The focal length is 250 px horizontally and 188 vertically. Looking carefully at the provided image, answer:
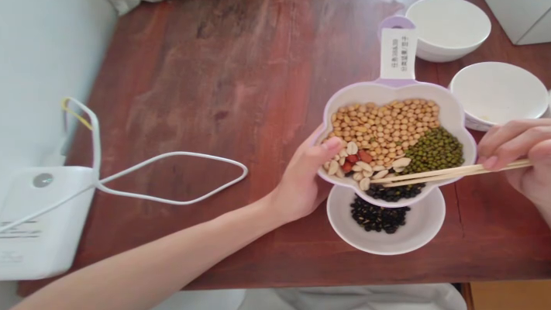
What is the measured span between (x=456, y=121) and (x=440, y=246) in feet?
0.642

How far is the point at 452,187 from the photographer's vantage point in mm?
257

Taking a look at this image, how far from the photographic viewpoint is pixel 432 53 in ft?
0.946

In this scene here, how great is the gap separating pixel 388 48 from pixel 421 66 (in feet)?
0.687

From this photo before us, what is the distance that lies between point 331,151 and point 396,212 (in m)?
0.147

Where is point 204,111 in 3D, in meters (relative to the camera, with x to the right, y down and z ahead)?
(-0.087, -0.076, 0.378)

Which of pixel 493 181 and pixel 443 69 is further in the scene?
pixel 443 69

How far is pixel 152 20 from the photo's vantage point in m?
0.459

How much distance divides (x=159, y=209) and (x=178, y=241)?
92 mm

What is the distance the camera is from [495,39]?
315mm

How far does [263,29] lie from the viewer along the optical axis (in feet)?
1.357

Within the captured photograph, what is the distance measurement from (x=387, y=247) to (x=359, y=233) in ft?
0.113

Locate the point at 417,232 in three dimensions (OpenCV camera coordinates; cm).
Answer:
(14.2, 10.7, 21.9)

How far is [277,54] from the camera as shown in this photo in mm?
391

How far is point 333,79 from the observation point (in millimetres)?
355

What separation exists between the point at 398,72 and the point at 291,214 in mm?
191

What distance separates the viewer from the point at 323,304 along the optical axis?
35.5 cm

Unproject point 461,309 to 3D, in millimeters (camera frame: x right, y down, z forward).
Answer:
(303, 351, 326)

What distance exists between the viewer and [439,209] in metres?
0.206
